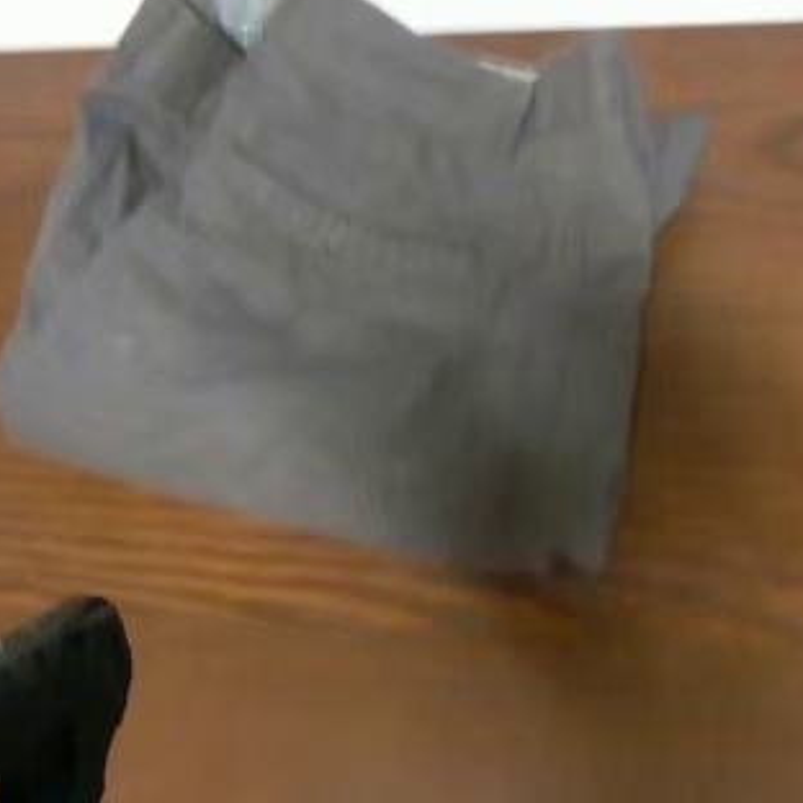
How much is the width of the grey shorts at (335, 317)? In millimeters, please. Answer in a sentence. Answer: From the image, the width of the grey shorts at (335, 317) is estimated at 268 millimetres.
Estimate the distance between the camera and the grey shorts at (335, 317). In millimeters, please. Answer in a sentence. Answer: From the viewpoint of this photo, the grey shorts at (335, 317) are 358 millimetres away.
